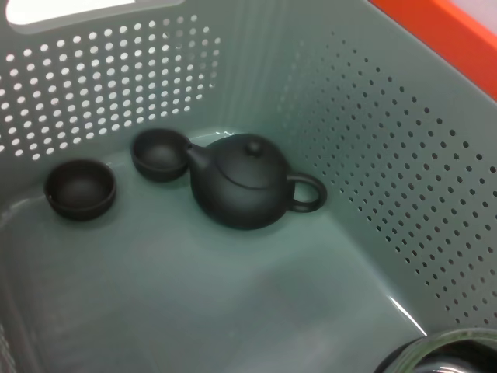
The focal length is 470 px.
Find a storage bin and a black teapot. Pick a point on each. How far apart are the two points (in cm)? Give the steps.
Storage bin: pixel (145, 287), depth: about 32.6 cm
Black teapot: pixel (244, 180), depth: about 34.9 cm
Offset across the image: about 10.0 cm
Depth offset = 34.9 - 32.6 = 2.3 cm
Straight-line distance = sqrt(offset across the image^2 + depth offset^2) = sqrt(10.0^2 + 2.3^2) = 10.3 cm
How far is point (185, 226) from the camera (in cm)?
36.4
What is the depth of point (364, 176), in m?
0.35
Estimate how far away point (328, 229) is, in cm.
38.7
